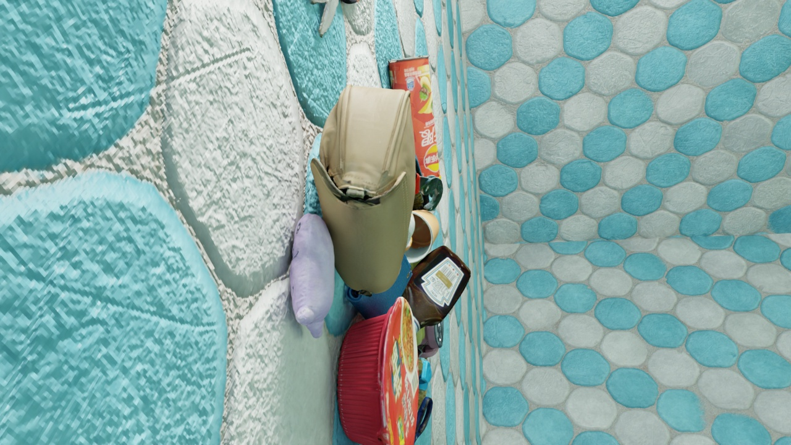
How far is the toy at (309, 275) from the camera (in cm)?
50.1
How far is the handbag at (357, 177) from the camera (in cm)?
56.3
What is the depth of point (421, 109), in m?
0.94
